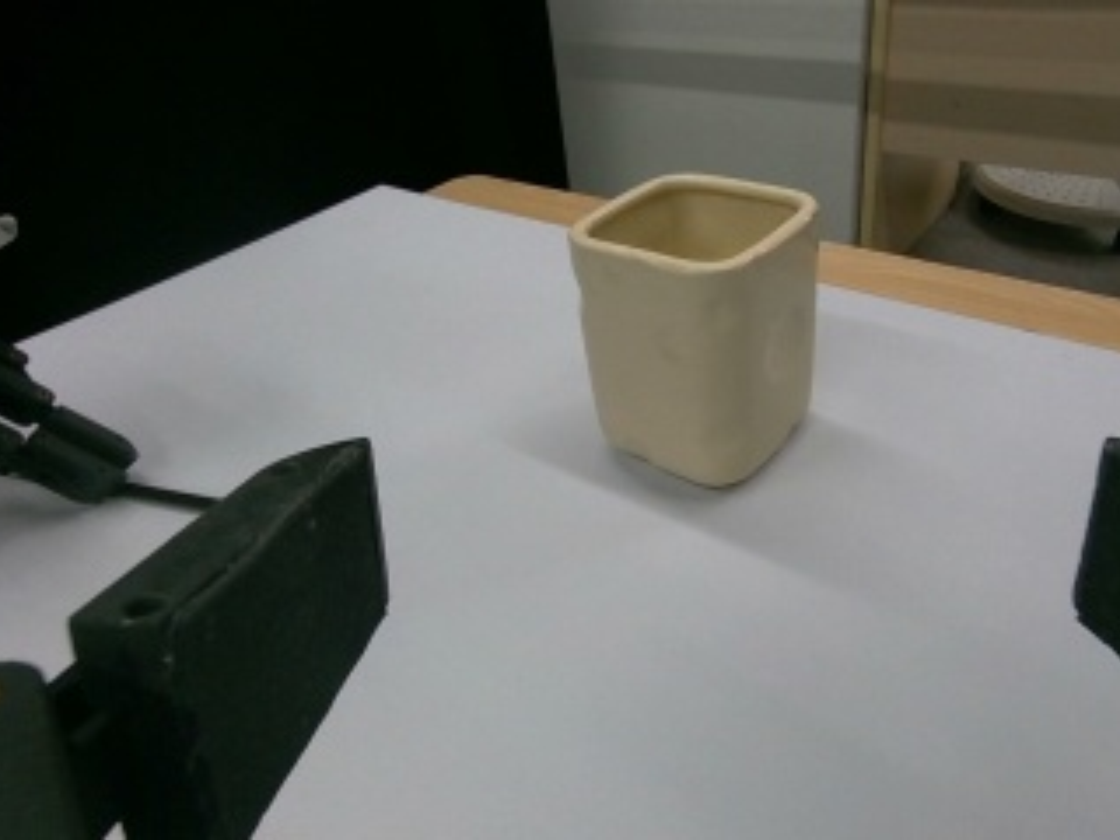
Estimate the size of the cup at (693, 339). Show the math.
Real size: about 13.3 cm
Endpoints: (693, 176), (693, 481)
Size in pixels = 481 - 176 = 305 px
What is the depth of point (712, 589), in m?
0.284
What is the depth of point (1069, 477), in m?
0.314
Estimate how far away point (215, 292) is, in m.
0.535
